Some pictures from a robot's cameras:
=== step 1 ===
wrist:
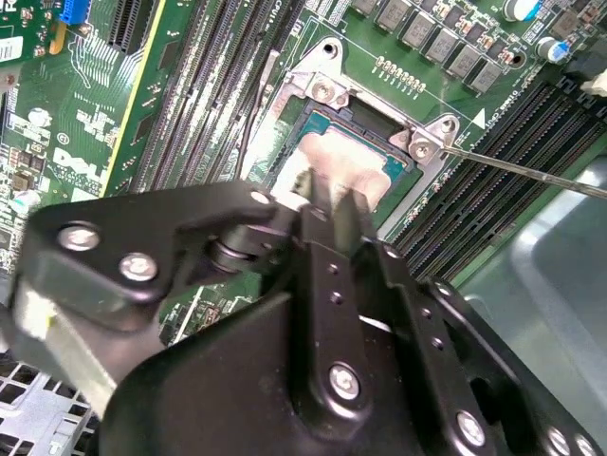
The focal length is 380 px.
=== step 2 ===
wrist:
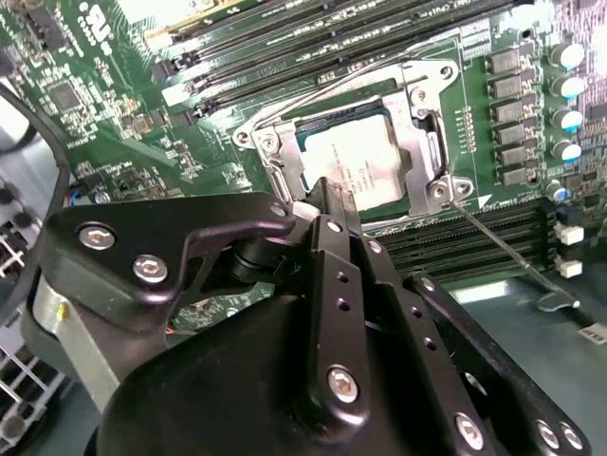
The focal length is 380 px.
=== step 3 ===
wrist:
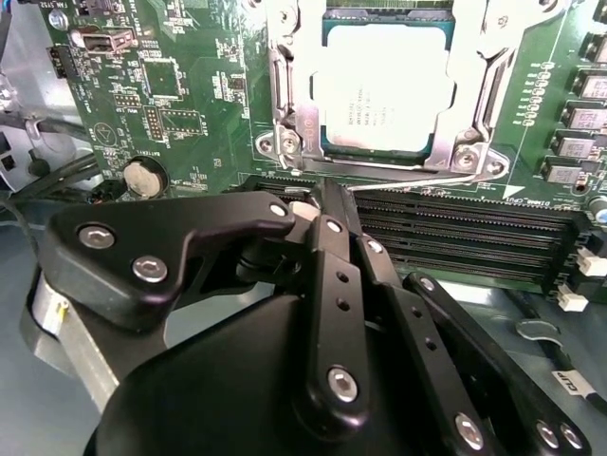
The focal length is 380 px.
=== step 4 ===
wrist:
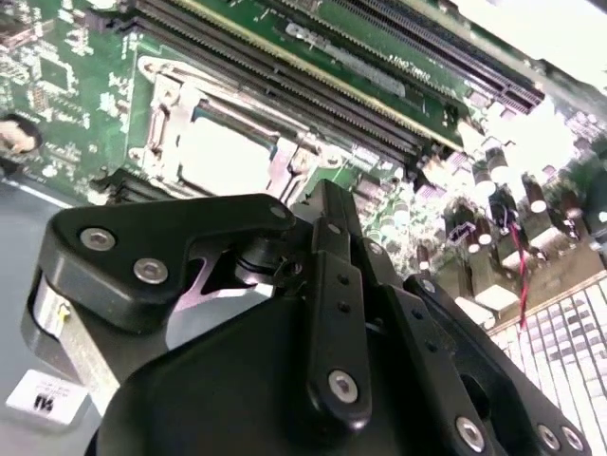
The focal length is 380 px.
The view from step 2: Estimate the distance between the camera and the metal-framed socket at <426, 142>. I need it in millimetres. 159 millimeters
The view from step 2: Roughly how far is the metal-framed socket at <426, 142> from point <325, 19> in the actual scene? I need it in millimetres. 65 millimeters
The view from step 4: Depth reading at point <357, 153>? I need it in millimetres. 181 millimeters
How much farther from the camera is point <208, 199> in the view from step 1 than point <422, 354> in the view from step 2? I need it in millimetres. 20 millimeters
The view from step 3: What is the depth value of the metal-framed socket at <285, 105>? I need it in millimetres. 148 millimeters
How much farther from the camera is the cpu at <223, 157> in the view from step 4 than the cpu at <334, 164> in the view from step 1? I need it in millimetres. 33 millimeters
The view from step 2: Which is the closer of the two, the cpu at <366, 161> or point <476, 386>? Point <476, 386>
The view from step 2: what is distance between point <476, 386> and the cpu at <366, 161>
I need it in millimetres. 104 millimeters
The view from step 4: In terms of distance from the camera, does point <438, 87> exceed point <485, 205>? No
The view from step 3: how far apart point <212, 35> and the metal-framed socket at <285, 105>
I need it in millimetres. 39 millimeters
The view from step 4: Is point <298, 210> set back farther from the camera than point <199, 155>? No
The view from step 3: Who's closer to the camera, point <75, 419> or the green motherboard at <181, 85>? Point <75, 419>
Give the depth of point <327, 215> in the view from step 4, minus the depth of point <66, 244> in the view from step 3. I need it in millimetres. 65 millimeters
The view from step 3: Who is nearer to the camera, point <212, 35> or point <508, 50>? Point <508, 50>
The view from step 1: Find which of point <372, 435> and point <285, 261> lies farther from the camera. Point <285, 261>
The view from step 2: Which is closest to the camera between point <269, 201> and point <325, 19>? Point <269, 201>
